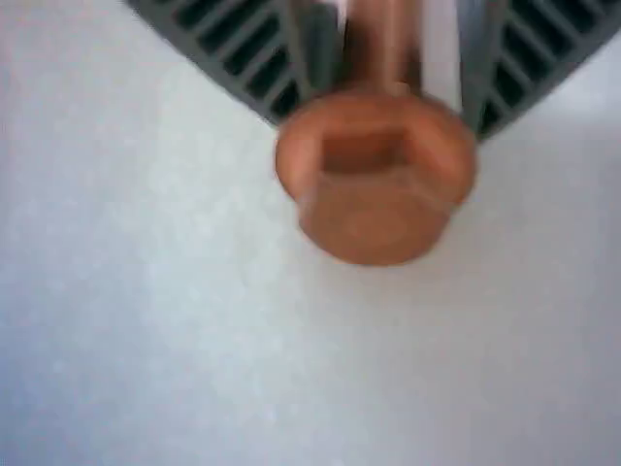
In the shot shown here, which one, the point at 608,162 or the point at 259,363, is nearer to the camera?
the point at 608,162

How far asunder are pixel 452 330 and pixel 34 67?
0.15 metres

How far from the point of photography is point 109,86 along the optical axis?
0.12 meters

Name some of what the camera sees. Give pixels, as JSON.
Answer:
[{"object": "copper-coloured metal bolt", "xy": [376, 180]}]

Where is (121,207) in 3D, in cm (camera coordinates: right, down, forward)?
(-5.7, -0.8, 13.2)

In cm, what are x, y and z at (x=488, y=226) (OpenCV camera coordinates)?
(5.3, -0.2, 13.1)

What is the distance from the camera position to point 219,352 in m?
0.16

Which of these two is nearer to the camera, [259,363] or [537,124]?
[537,124]

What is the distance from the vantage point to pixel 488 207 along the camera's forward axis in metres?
0.13

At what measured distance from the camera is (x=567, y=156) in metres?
0.12

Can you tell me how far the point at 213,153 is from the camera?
123mm

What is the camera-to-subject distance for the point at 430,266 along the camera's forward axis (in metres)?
0.14

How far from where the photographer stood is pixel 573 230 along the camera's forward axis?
131 millimetres

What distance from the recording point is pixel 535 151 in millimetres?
119

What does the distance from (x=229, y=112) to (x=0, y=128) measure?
6.3cm

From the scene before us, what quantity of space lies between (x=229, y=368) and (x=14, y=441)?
0.11 m

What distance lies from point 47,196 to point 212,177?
0.05 meters
